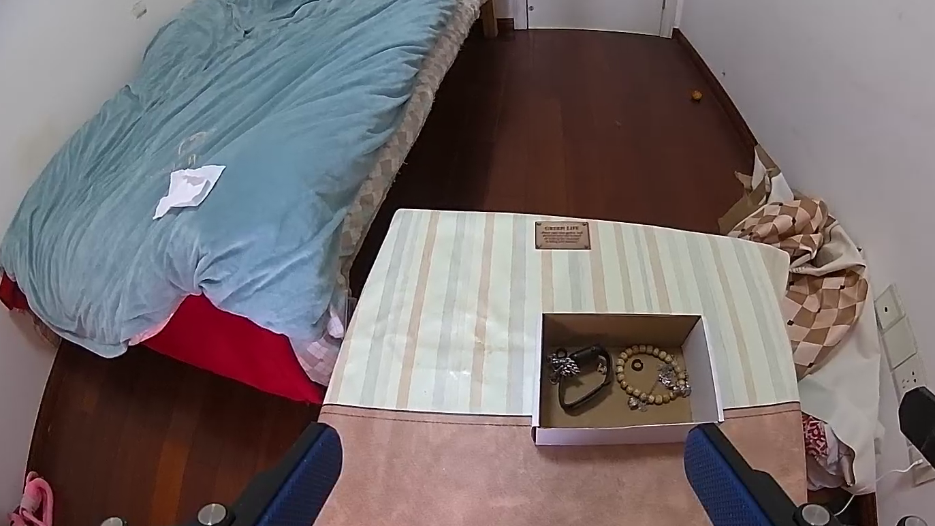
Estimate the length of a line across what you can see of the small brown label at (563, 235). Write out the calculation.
Physical span: about 7.6 cm
Edges: (534, 235), (590, 235)
Span in pixels = 590 - 534 = 56 px
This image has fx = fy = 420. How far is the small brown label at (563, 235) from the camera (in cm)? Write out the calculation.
Distance = focal length * physical span / span in pixels = 420 * 7.6 / 56 = 57.0 cm
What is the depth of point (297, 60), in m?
0.710
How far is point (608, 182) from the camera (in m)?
1.284
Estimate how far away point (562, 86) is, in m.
1.636
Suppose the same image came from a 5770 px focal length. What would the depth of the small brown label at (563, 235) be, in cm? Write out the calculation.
Distance = focal length * physical span / span in pixels = 5770 * 7.6 / 56 = 783.1 cm
